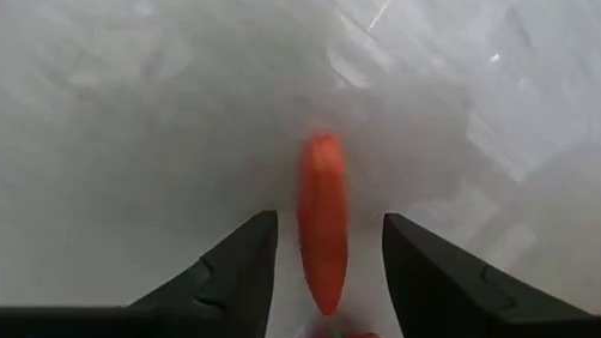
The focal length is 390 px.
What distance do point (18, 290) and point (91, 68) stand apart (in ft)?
0.225

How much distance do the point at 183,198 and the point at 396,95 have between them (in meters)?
0.062

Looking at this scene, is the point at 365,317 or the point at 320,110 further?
the point at 365,317

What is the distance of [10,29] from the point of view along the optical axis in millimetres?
87

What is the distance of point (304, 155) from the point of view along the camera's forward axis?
0.102 metres

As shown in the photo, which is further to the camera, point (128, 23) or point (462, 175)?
point (462, 175)

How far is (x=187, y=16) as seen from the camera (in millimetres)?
89

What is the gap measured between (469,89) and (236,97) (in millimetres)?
60

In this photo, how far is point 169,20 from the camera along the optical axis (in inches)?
3.50

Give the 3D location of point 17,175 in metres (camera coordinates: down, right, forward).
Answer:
(0.002, -0.073, 0.098)

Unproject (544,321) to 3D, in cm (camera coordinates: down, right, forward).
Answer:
(1.9, 3.1, 4.9)

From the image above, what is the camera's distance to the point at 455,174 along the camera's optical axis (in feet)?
0.358

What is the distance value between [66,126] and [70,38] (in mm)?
21

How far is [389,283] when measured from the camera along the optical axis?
0.326ft

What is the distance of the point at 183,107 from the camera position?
0.096 metres

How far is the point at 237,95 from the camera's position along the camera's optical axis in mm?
96

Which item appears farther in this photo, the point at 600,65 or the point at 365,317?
the point at 365,317

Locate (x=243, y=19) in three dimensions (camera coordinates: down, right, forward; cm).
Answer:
(-3.5, -1.3, 9.0)

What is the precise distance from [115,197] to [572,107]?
12.5 cm

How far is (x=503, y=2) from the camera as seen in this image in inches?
3.71

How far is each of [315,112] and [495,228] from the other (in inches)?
2.56
